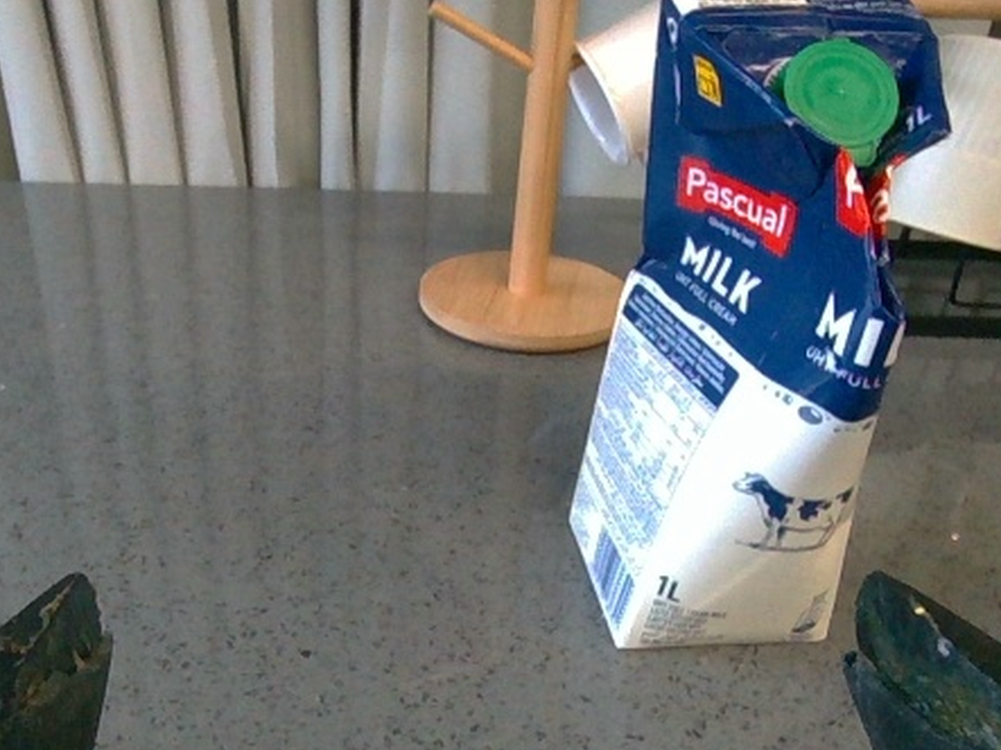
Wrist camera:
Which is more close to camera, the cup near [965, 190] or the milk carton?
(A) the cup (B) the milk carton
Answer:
(B) the milk carton
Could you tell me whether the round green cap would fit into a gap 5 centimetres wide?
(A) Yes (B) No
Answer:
(A) Yes
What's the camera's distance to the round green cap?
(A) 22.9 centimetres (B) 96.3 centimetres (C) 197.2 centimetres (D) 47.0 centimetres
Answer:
(A) 22.9 centimetres
